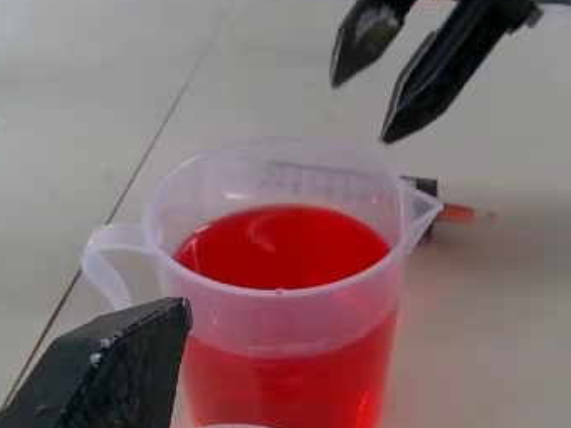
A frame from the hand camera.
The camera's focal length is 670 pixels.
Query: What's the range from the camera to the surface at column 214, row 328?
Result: Roughly 0.214 m
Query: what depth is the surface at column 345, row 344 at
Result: Roughly 0.223 m
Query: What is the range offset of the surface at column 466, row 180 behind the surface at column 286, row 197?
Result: Roughly 0.143 m
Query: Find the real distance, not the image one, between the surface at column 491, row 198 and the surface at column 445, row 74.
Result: Roughly 0.144 m
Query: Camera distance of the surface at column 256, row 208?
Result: Roughly 0.279 m
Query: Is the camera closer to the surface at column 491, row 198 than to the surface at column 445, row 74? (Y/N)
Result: N
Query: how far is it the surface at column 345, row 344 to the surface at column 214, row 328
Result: Roughly 0.044 m
